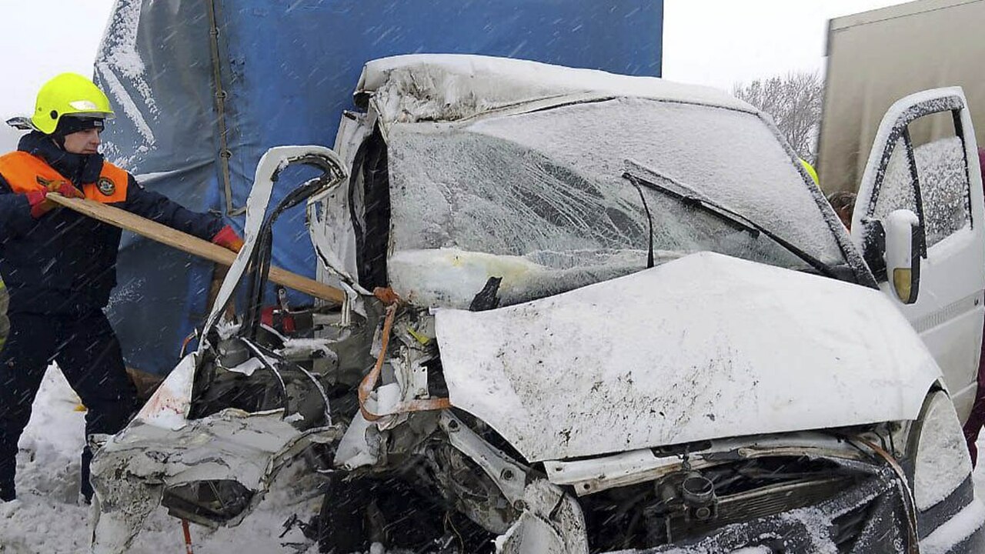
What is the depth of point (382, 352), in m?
2.219
